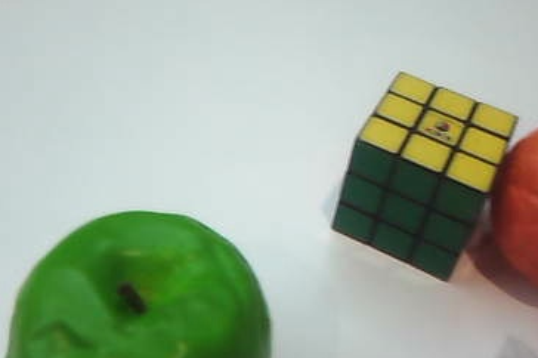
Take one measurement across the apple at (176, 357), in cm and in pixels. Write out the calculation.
Real span ≈ 7.6 cm
Edge pixels: (5, 357), (271, 357)
Span in pixels = 271 - 5 = 266 px
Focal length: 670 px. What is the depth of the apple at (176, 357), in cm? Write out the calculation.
Depth = focal length × real span / span in pixels = 670 × 7.6 / 266 = 19.1 cm
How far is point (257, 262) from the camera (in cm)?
29.1
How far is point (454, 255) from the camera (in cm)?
28.4
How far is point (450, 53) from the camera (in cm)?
43.1
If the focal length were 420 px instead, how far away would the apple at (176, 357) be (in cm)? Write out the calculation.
Depth = focal length × real span / span in pixels = 420 × 7.6 / 266 = 12.0 cm
